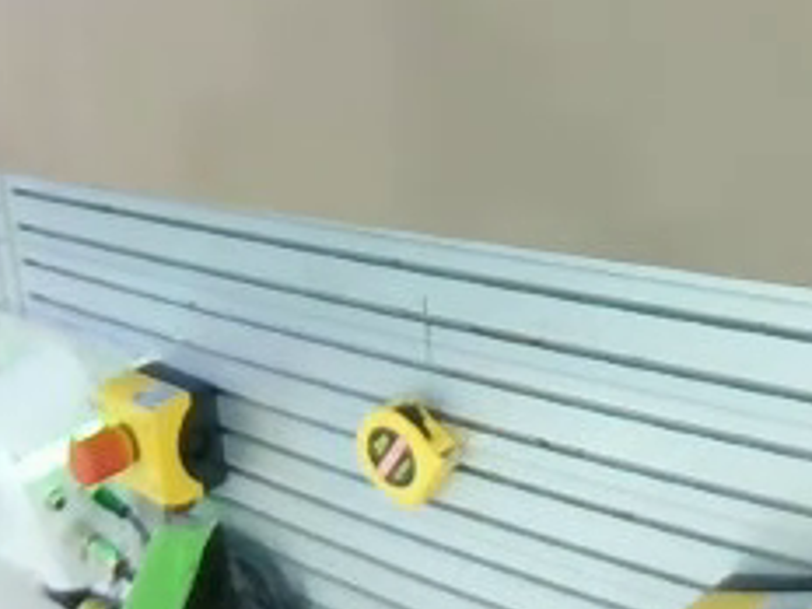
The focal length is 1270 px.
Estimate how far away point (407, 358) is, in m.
0.739
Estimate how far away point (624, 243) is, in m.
0.448
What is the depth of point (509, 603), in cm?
73.6
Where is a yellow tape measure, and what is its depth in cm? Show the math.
Pixel: (407, 449)
Edges: (369, 414), (438, 484)
Size in the image = √((438 − 369)² + (484 − 414)²) = 98 px
Actual size ≈ 5.8 cm
Distance = focal length × actual size ÷ size in the image = 1270 × 5.8 ÷ 98 = 75.2 cm
